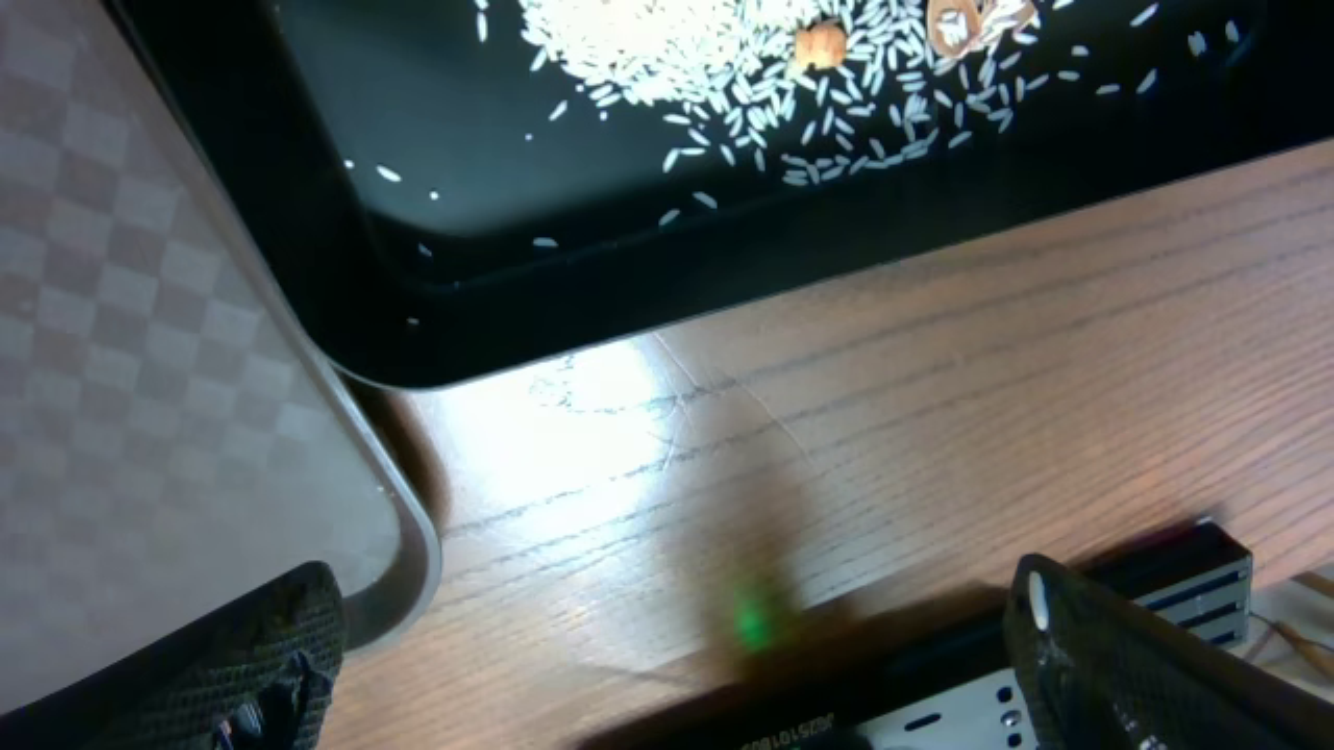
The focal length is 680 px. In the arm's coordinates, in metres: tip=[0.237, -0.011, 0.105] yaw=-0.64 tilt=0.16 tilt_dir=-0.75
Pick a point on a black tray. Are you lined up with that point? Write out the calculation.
Black tray: at (307, 84)
Going straight down, the gripper lands at: (600, 318)
Error right in the image ≈ -0.068 m
Error up in the image ≈ 0.065 m
Image right, in the arm's axes = (cos(yaw), sin(yaw)) = (cos(-0.64), sin(-0.64)) = (0.802, -0.597)
Image up, in the arm's axes = (-sin(yaw), cos(yaw)) = (0.597, 0.802)
Move = error right * image right + error up * image up = -0.068 * (0.802, -0.597) + 0.065 * (0.597, 0.802) = (-0.016, 0.093) m
Target = tip + move = (0.237, -0.011) + (-0.016, 0.093) = (0.221, 0.082) m
Length of the move = sqrt((-0.016)^2 + 0.093^2) = 0.094 m
Lined up (within 0.02 m)? 0.094 >= 0.02, so no
